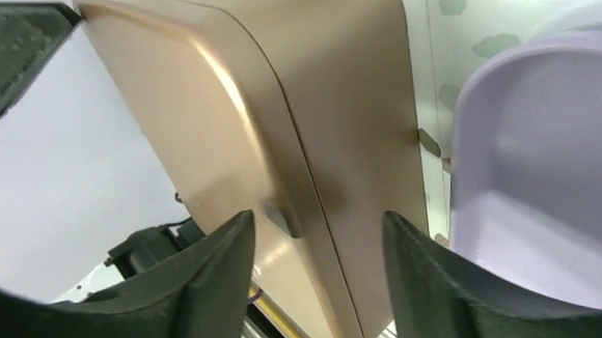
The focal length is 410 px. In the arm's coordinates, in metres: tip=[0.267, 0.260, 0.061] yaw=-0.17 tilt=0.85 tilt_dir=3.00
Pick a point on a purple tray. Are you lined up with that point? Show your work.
Purple tray: pixel (549, 143)
Where the gripper would land if lowered vertically: (317, 220)
Error right in the picture ≈ 0.045 m
Error up in the picture ≈ 0.042 m
Picture right, in the arm's axes = (cos(yaw), sin(yaw)) = (cos(-0.17), sin(-0.17)) = (0.986, -0.169)
Picture up, in the arm's axes = (-sin(yaw), cos(yaw)) = (0.169, 0.986)
Move = error right * picture right + error up * picture up = 0.045 * (0.986, -0.169) + 0.042 * (0.169, 0.986) = (0.051, 0.034) m
Target = tip + move = (0.267, 0.260) + (0.051, 0.034) = (0.318, 0.294) m
Distance to move = sqrt(0.051^2 + 0.034^2) = 0.061 m
Lined up (within 0.02 m)? 0.061 >= 0.02, so no
